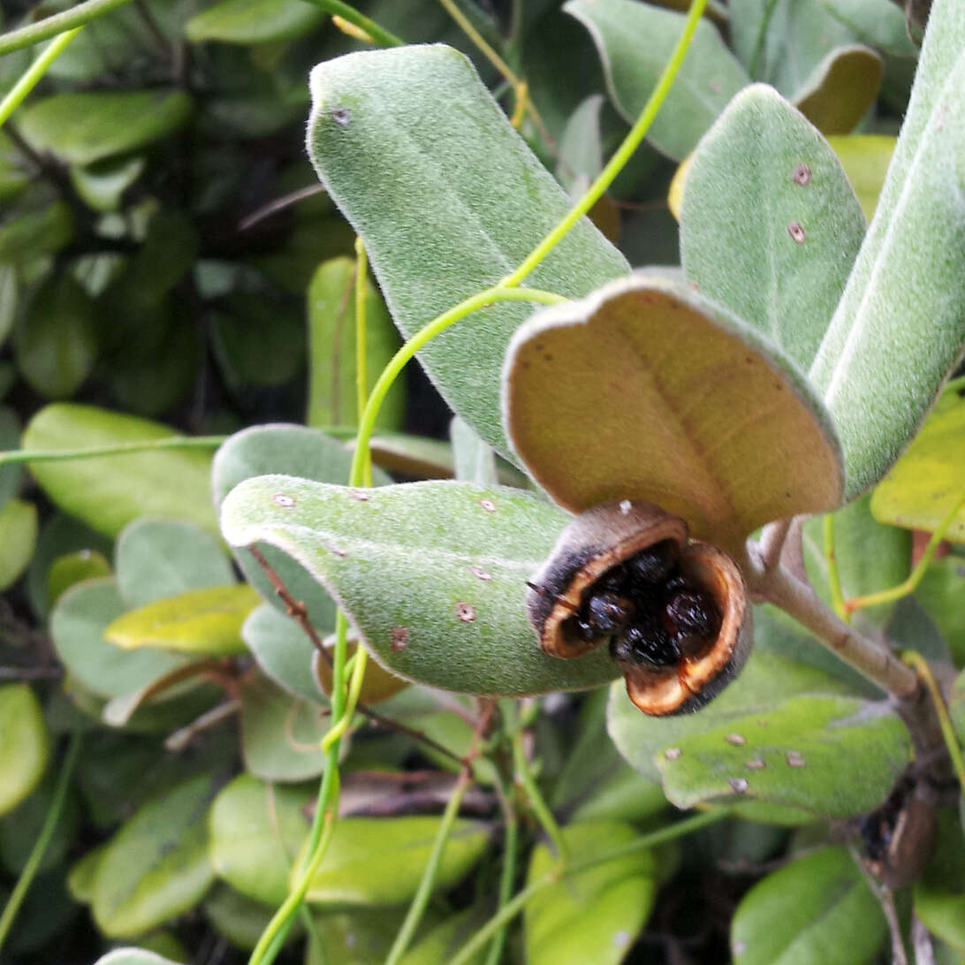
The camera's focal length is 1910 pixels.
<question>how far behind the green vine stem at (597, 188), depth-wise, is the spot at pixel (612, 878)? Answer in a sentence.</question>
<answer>Along the viewing axis, the spot at pixel (612, 878) lies beyond the green vine stem at (597, 188) by 12.4 cm.</answer>
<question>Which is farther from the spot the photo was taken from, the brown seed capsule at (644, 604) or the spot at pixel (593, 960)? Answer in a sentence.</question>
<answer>In terms of distance to the camera, between the brown seed capsule at (644, 604) and the spot at pixel (593, 960) the larger belongs to the spot at pixel (593, 960).</answer>
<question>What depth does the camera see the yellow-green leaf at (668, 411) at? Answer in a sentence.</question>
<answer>The distance from the camera to the yellow-green leaf at (668, 411) is 17.7 cm.</answer>
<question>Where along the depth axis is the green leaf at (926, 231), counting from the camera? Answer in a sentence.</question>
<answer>Judging by eye, the green leaf at (926, 231) is 19.1 cm from the camera.</answer>
